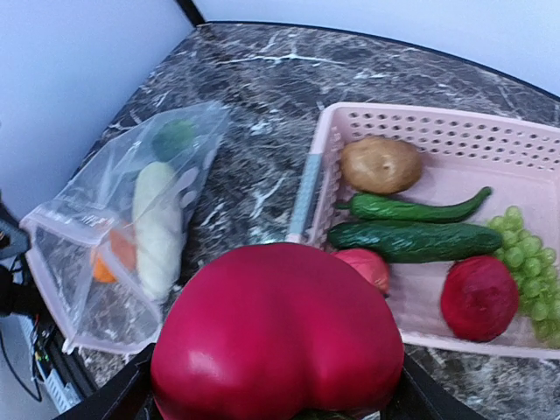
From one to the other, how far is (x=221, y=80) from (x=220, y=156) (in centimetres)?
17.9

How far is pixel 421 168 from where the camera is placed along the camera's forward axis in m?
0.276

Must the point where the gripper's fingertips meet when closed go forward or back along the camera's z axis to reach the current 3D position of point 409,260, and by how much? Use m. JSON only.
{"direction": "forward", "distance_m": 0.159}

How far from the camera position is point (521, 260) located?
20.3cm

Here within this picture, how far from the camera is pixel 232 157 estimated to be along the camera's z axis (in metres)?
0.419

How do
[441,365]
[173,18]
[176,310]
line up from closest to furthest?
[176,310]
[441,365]
[173,18]

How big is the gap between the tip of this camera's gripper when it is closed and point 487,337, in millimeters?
194

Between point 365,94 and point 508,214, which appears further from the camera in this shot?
point 365,94

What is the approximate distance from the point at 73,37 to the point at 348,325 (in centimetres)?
74.1

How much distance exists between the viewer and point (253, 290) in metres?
0.069

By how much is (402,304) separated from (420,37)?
41.5 cm

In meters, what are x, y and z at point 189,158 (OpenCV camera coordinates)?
(-0.109, -0.068, 0.382)

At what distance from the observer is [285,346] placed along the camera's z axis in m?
0.061

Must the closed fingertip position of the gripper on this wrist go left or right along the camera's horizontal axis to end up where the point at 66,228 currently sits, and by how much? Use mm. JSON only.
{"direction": "left", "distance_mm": 160}

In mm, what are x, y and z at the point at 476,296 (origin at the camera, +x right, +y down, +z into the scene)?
(156, 65, 186)

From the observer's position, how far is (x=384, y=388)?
6.5 centimetres

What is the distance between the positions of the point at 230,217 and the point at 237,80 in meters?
0.263

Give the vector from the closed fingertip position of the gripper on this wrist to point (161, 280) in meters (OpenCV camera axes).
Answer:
(-0.129, 0.030, 0.234)

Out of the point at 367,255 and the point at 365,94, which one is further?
the point at 365,94

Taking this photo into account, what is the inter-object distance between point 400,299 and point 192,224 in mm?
275

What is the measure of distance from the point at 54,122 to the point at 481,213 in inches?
30.35

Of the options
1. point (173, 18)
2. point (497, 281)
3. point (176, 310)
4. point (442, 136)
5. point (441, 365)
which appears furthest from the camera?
point (173, 18)

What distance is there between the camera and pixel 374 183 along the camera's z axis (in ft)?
0.918

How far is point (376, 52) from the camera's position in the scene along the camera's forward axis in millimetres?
411

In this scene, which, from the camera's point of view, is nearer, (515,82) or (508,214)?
(508,214)

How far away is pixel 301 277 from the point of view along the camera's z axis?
72 millimetres

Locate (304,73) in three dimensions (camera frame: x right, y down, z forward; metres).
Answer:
(0.051, -0.219, 0.442)
